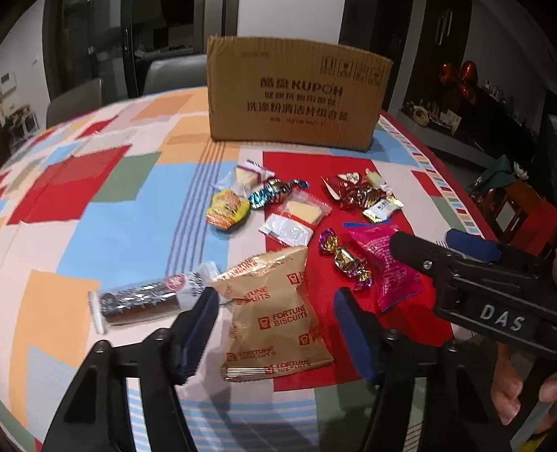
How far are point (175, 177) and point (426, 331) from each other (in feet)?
0.970

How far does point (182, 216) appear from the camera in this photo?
0.197 m

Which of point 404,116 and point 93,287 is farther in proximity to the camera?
point 404,116

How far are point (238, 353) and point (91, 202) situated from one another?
24.7 centimetres

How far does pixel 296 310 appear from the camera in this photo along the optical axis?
0.372ft

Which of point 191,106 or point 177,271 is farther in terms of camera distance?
point 191,106

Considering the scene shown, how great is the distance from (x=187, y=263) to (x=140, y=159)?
20.3 centimetres

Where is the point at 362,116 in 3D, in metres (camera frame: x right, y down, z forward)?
(0.115, -0.150, 0.264)

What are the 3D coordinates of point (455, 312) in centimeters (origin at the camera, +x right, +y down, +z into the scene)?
(7.6, 3.6, 6.8)

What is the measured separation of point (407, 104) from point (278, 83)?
2.434m

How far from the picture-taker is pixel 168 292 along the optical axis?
130 millimetres

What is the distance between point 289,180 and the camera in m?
0.245

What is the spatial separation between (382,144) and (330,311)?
12.88 inches

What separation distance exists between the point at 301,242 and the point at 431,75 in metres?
2.704

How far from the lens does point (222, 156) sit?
0.270 m

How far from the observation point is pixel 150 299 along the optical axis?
0.409 ft

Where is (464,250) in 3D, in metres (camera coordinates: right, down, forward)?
(0.162, 0.019, 0.143)

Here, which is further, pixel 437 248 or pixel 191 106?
pixel 191 106

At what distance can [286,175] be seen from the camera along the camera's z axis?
0.825 ft

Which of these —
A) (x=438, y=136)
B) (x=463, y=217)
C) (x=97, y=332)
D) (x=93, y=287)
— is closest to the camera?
(x=97, y=332)

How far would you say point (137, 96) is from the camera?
3.832 ft

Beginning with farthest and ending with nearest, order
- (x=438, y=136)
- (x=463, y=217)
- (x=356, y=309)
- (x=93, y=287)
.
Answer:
1. (x=438, y=136)
2. (x=463, y=217)
3. (x=93, y=287)
4. (x=356, y=309)

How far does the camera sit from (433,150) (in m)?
2.022
